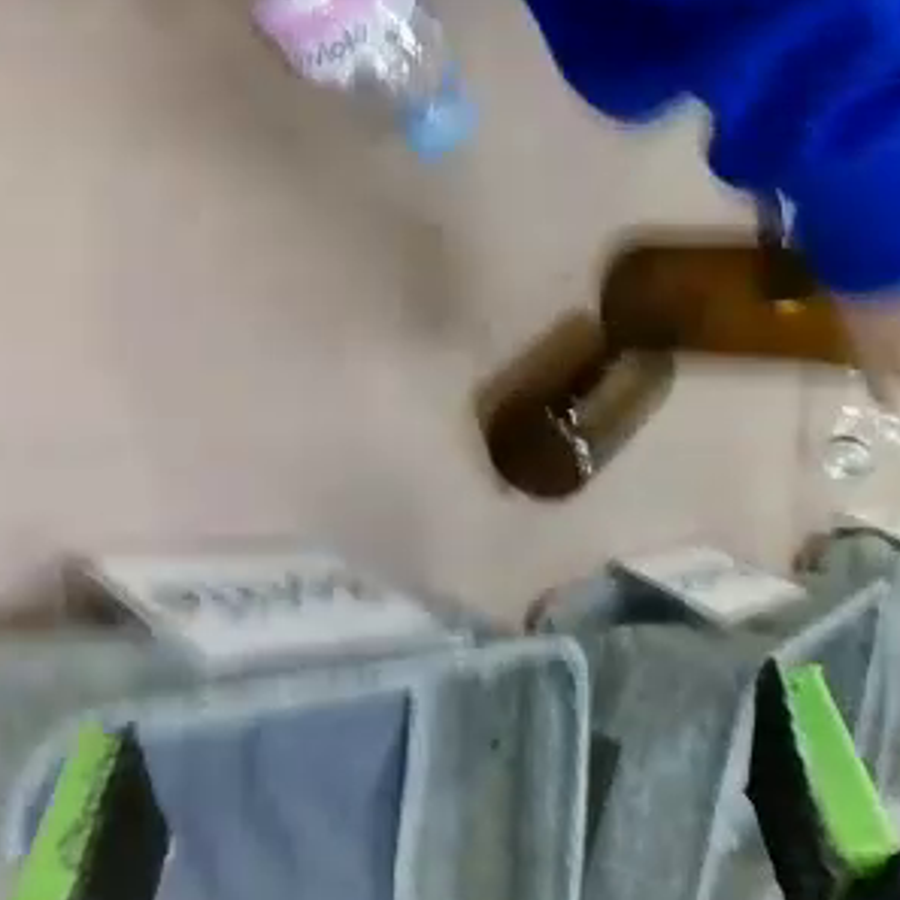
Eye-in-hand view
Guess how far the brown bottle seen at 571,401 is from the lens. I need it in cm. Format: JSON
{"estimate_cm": 50.7}

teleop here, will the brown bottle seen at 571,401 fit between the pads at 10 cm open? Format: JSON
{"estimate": true}

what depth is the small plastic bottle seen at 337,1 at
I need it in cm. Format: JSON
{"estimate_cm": 37.9}

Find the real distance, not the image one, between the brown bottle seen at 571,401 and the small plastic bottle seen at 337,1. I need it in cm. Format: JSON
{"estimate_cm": 21.7}

